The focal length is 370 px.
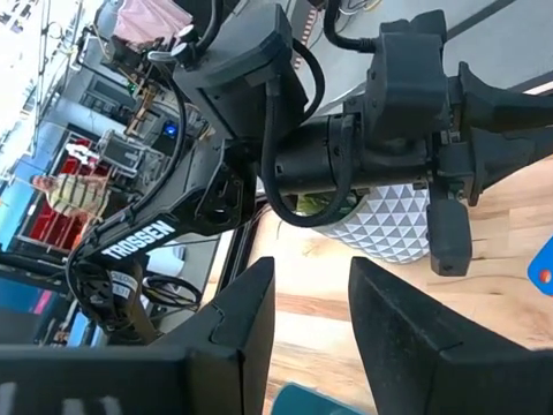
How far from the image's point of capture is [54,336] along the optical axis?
1092 millimetres

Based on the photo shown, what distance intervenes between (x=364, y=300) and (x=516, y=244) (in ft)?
1.11

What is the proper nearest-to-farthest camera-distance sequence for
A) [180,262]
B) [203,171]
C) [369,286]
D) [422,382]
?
1. [422,382]
2. [369,286]
3. [203,171]
4. [180,262]

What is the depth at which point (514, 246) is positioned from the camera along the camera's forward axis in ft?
1.18

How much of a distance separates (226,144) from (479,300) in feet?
0.96

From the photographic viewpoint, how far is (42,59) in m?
4.80

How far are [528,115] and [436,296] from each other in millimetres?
228

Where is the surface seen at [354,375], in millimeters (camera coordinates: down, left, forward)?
(206, -96, 456)

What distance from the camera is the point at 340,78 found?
2.86m

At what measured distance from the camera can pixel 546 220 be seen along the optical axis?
0.35 meters

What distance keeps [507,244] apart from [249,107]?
0.970 feet

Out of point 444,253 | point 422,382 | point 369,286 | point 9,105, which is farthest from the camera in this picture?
point 9,105

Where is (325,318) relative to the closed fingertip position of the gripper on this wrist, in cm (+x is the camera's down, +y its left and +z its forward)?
(14.1, -6.0, 42.9)

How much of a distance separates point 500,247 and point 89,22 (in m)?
5.81

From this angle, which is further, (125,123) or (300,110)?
(125,123)

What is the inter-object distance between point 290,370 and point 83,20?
5686 millimetres

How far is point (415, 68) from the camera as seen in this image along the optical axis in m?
0.20

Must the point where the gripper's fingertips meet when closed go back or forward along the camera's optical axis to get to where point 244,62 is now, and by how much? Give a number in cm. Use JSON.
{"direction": "forward", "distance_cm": 10.2}

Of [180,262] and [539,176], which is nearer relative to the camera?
[539,176]

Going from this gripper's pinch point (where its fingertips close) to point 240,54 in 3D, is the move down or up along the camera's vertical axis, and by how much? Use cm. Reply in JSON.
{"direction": "up", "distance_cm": 10.5}

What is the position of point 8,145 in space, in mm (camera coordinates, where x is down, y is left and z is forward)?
(-800, 3479, 4823)

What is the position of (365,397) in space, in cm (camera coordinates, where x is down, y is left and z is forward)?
(22.0, -10.4, 42.9)

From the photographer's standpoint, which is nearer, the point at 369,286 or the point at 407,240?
the point at 369,286

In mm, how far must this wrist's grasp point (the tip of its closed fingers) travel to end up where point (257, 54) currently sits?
145

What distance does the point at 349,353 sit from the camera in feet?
1.55

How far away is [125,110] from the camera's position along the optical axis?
5291 mm

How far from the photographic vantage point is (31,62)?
15.625 ft
